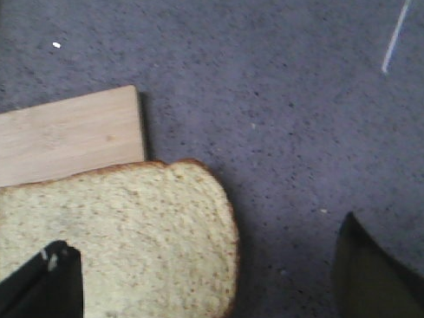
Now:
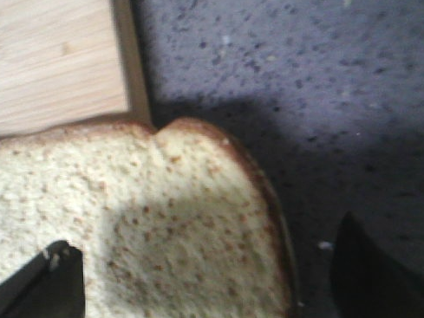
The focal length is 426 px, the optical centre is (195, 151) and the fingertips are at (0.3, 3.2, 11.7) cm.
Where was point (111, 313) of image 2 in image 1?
[137, 260]
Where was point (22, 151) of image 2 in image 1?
[86, 178]
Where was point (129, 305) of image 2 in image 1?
[149, 253]
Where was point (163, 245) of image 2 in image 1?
[171, 218]
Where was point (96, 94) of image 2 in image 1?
[126, 158]
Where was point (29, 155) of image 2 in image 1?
[90, 180]
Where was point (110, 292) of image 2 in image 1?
[137, 248]
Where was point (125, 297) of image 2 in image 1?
[146, 249]
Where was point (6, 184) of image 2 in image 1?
[70, 198]
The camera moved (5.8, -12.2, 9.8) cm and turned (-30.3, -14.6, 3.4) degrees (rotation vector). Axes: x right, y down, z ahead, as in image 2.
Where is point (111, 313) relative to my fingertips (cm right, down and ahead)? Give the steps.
Same point in image 1: (137, 260)
Lens distortion: small
Without the rotation = (137, 260) rotated by (30.3, 14.6, -3.4) degrees = (248, 28)
Parallax in y = 28 − 313 = -285 px
Pixels from centre = 28 − 151 = -123 px
Depth = (focal length × move down − pixels from centre × move ahead) / parallax = (426 × (-12.2) − (-123) × 9.8) / (-285) = (-5197.2 − (-1205.4)) / (-285) = -3991.8 / (-285) = 14.0 cm
Right of the camera = (x − centre x) × depth / focal length = (111 − 195) × 14.0 / 426 = -2.8 cm
Down from the camera = (y − centre y) × depth / focal length = (313 − 151) × 14.0 / 426 = 5.3 cm
From the fingertips = (right, down, depth) − fingertips = (-2.8, 5.3, 14.0) − (0.3, 3.2, 11.7) = (-3.1, 2.1, 2.3) cm
If I closed now, would that point be between the fingertips? no
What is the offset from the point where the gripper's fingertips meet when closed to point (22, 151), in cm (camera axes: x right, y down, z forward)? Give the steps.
Same point in image 1: (86, 178)
Lens distortion: small
Without the rotation = (86, 178) rotated by (30.3, 14.6, -3.4) degrees = (188, -57)
Parallax in y = -57 − 151 = -208 px
Pixels from centre = -57 − 151 = -208 px
Depth = (focal length × move down − pixels from centre × move ahead) / parallax = (426 × (-12.2) − (-208) × 9.8) / (-208) = (-5197.2 − (-2038.4)) / (-208) = -3158.8 / (-208) = 15.2 cm
Right of the camera = (x − centre x) × depth / focal length = (22 − 195) × 15.2 / 426 = -6.2 cm
Down from the camera = (y − centre y) × depth / focal length = (151 − 151) × 15.2 / 426 = 0.0 cm
From the fingertips = (right, down, depth) − fingertips = (-6.2, 0.0, 15.2) − (0.3, 3.2, 11.7) = (-6.5, -3.2, 3.5) cm
If I closed now, would that point be between the fingertips? no
